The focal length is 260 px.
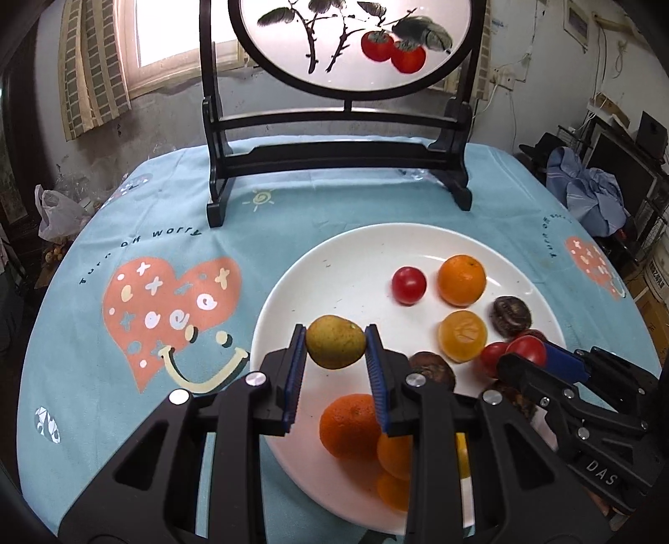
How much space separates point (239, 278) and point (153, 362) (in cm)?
11.0

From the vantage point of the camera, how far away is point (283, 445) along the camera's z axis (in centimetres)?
11.4

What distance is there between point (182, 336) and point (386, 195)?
29.2cm

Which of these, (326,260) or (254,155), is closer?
(326,260)

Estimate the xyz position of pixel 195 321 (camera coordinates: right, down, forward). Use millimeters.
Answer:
(-117, 47, 189)

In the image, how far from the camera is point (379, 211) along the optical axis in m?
0.308

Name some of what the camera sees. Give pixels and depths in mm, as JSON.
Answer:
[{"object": "white plate", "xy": [351, 260], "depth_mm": 230}, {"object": "yellow-green fruit", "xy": [335, 341], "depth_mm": 105}, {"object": "round painted screen", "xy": [346, 146], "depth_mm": 323}, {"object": "blue tablecloth", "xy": [125, 234], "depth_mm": 253}]

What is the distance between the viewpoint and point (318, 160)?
0.325 meters

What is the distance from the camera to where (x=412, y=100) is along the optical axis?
0.809 metres

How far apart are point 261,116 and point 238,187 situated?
11.0 centimetres

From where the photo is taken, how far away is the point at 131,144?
0.711 meters

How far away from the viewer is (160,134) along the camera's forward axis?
731 millimetres

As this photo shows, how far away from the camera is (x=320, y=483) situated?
0.334ft

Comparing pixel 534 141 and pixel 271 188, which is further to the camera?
pixel 534 141

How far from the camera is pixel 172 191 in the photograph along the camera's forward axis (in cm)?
33.2

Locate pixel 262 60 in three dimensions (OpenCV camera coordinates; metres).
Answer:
(-0.088, -0.251, 0.231)

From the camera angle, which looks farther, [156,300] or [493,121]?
[493,121]

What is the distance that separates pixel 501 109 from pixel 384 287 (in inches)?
46.02
